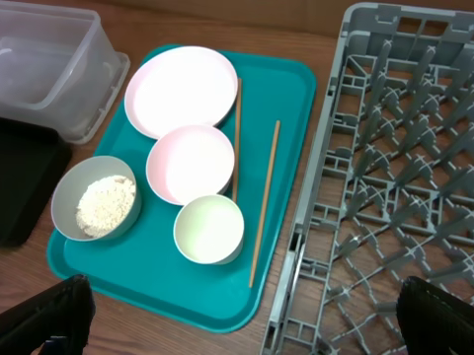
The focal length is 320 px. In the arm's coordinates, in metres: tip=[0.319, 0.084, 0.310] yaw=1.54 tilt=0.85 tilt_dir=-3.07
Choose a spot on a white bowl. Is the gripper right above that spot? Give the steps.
White bowl: pixel (210, 222)
Where the gripper would land: (270, 308)
Gap right in the image ≈ -0.064 m
Gap up in the image ≈ 0.088 m
Image right, in the arm's axes = (cos(yaw), sin(yaw)) = (cos(1.54), sin(1.54)) = (0.031, 1.000)
Image up, in the arm's axes = (-sin(yaw), cos(yaw)) = (-1.000, 0.031)
Move = gap right × image right + gap up × image up = -0.064 × (0.031, 1.000) + 0.088 × (-1.000, 0.031) = (-0.090, -0.061) m
Goal = tip + move = (0.319, 0.084) + (-0.090, -0.061) = (0.229, 0.023) m
Length of the move = √((-0.090)² + (-0.061)²) = 0.109 m
Lined up (within 0.02 m)? 0.109 ≥ 0.02, so no
